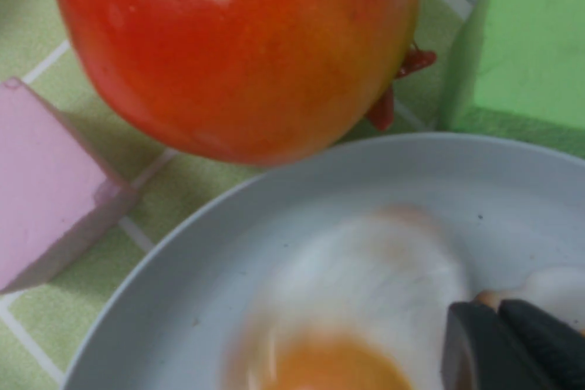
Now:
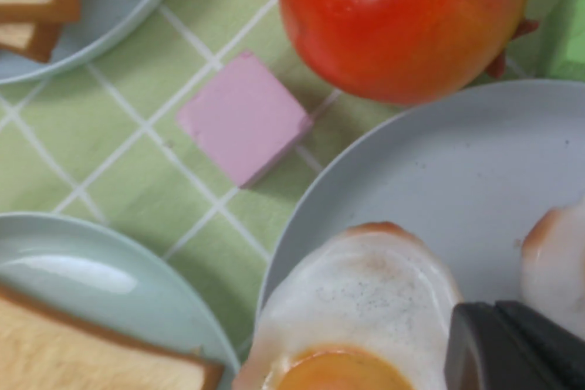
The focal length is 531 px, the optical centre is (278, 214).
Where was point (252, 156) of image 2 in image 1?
[17, 243]
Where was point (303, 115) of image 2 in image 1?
[103, 179]
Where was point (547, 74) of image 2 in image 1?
[450, 126]
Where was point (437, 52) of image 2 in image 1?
[284, 86]
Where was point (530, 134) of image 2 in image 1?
[432, 206]
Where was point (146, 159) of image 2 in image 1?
out of view
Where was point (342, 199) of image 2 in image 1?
[176, 300]
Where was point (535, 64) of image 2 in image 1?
[435, 114]
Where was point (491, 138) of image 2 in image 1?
[382, 211]
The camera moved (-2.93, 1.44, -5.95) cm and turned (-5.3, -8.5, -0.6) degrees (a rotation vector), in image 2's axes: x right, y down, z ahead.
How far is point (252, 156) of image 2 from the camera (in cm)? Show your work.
In image 1: (17, 243)
Lens distortion: small
With the camera's turn undone = (17, 243) rotated by (5.3, 8.5, 0.6) degrees = (109, 191)
Disparity in x = 109 - 252 = -143 px
Pixels from centre = 109 - 278 = -169 px
Depth = (focal length * move right - pixels from centre * move ahead) / disparity = (531 * (-2.93) - (-169) * (-5.95)) / (-143) = (-1555.83 - 1005.55) / (-143) = -2561.38 / (-143) = 17.9 cm
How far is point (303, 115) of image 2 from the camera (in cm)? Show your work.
In image 1: (103, 179)
Lens distortion: small
With the camera's turn undone = (103, 179) rotated by (5.3, 8.5, 0.6) degrees = (186, 130)
Disparity in x = 186 - 303 = -117 px
Pixels from centre = 186 - 278 = -92 px
Depth = (focal length * move right - pixels from centre * move ahead) / disparity = (531 * (-2.93) - (-92) * (-5.95)) / (-117) = (-1555.83 - 547.4) / (-117) = -2103.23 / (-117) = 18.0 cm
